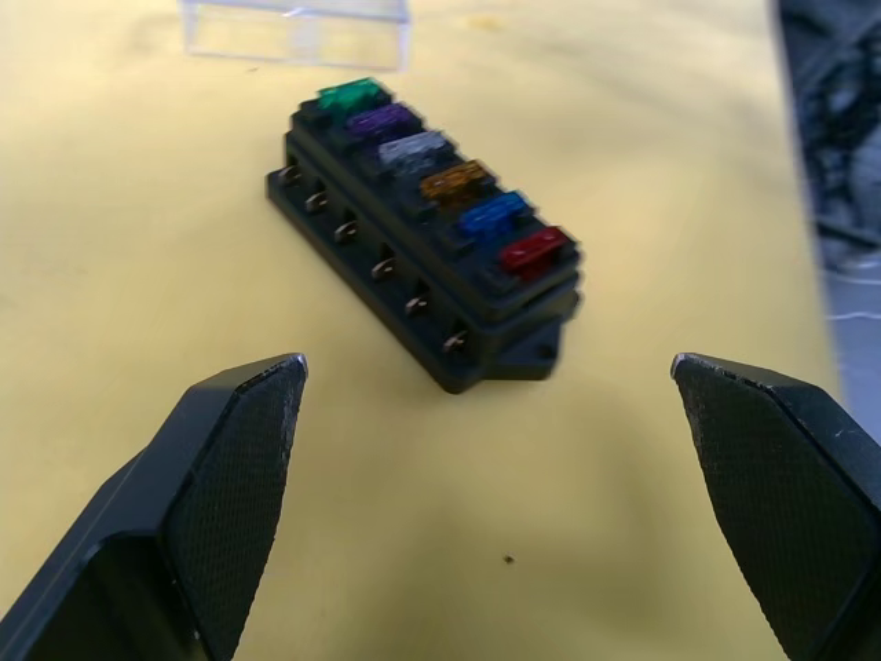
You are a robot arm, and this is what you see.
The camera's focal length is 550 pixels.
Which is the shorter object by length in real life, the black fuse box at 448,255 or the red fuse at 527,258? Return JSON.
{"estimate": "red fuse"}

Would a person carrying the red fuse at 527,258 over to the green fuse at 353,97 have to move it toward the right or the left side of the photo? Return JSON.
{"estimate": "left"}

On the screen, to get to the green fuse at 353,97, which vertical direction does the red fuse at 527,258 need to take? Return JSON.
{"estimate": "up"}

